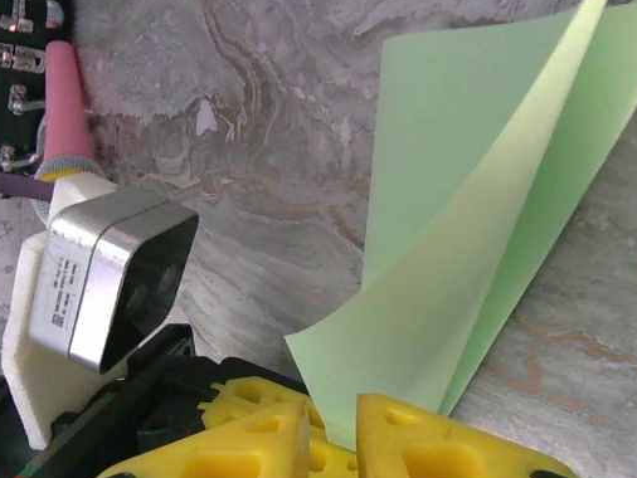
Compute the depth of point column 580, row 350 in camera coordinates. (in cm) It's 11.4 cm away.
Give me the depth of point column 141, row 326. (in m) Roughly 0.143 m from the viewpoint.
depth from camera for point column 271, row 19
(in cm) About 20.1 cm.
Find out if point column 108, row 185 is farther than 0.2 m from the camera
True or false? false
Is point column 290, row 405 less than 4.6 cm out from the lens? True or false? false
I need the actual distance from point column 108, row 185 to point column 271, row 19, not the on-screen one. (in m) roughly 0.101 m
